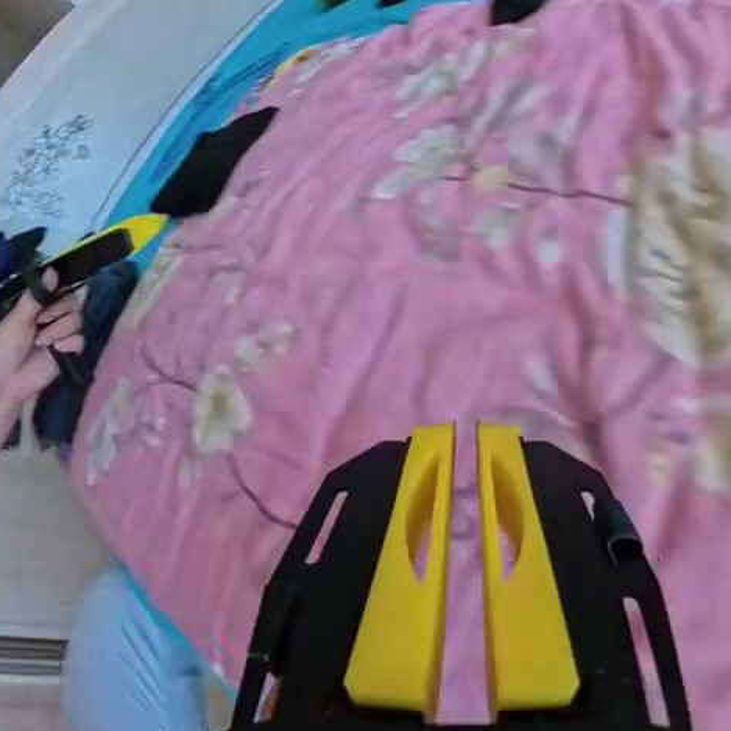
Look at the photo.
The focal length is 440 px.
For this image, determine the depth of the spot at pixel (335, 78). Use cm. ~65.4 cm
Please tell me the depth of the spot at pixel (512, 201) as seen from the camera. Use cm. ~34.8 cm
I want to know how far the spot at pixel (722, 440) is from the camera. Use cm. ~18.5 cm
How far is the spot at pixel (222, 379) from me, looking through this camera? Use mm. ~465 mm
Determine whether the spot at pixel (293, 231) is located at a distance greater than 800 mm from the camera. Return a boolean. false
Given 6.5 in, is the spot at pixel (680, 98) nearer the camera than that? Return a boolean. false
